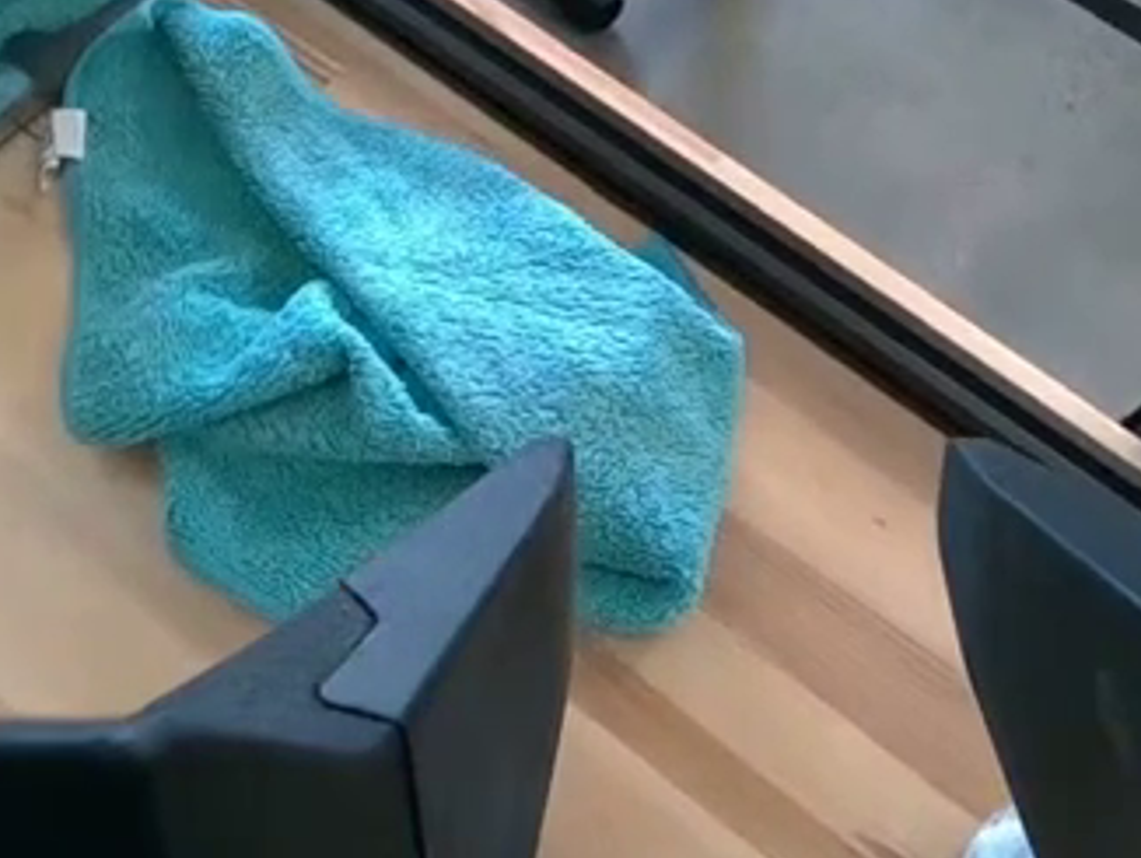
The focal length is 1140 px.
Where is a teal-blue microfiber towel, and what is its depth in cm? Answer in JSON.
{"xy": [362, 320], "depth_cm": 33.5}
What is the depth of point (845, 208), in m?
1.488
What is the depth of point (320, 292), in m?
0.331
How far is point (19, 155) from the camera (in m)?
0.372
